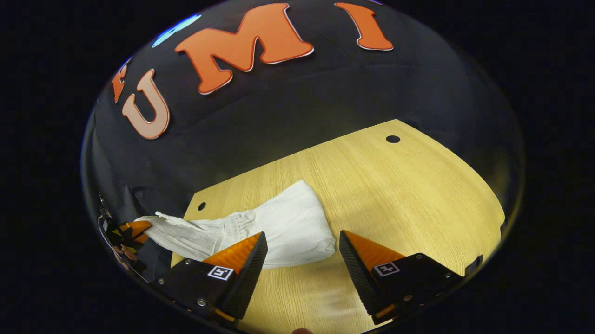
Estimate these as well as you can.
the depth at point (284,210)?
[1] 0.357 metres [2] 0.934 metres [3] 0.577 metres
1
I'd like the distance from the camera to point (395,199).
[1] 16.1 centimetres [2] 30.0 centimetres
2
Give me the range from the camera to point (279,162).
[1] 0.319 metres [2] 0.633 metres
2
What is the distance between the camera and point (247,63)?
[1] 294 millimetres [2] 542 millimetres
1
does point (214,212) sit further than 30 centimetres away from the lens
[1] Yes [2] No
1
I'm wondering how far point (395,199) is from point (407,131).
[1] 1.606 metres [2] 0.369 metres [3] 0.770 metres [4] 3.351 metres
2
